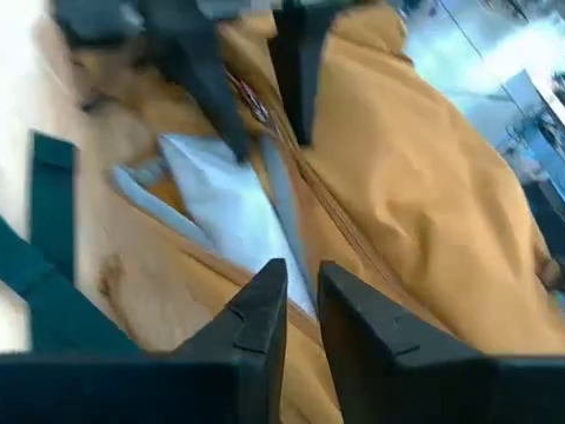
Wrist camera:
Prompt: distance from camera to pixel (349, 388) (inches)? Tell me briefly.
Response: 3.1 inches, roughly.

Prompt: Pixel (556, 169) — depth (inches)? Answer in a sentence.
Response: That's 95.7 inches.

Prompt: How far is pixel (219, 87) beyond pixel (252, 299) as seen from the camera (inches)? Tell me briefly.
Response: Estimated 4.3 inches.

Prompt: Which one is closer to the lens, pixel (447, 339) or pixel (12, 130), in this image? Answer in a sentence.
Response: Pretty sure it's pixel (447, 339).

Prompt: how far away is pixel (79, 286) from the camera in this shot
Report lengths in inches. Tell me briefly.
Response: Looks like 8.4 inches.

